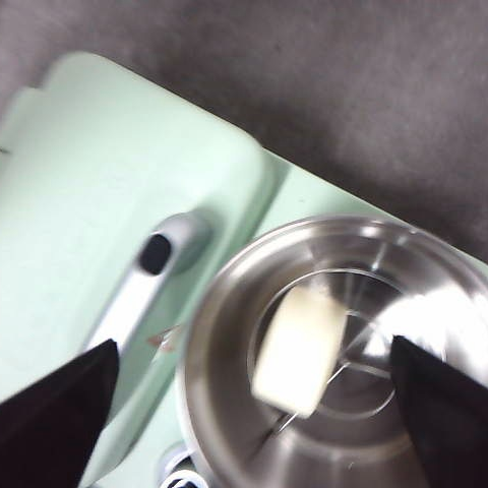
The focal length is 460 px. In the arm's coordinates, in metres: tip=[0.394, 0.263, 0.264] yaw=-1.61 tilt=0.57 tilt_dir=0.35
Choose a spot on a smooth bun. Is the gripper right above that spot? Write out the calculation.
Smooth bun: pixel (298, 350)
Going straight down, the gripper lands at: (300, 335)
Gap right in the picture ≈ -0.002 m
Gap up in the picture ≈ -0.006 m
Picture right, in the arm's axes = (cos(yaw), sin(yaw)) = (cos(-1.61), sin(-1.61)) = (-0.039, -0.999)
Picture up, in the arm's axes = (-sin(yaw), cos(yaw)) = (0.999, -0.039)
Move = gap right * picture right + gap up * picture up = -0.002 * (-0.039, -0.999) + (-0.006) * (0.999, -0.039) = (-0.006, 0.002) m
New position = tip + move = (0.394, 0.263) + (-0.006, 0.002) = (0.388, 0.265) m
Length of the move = sqrt((-0.006)^2 + 0.002^2) = 0.006 m
Lined up (within 0.02 m)? 0.006 < 0.02, so yes
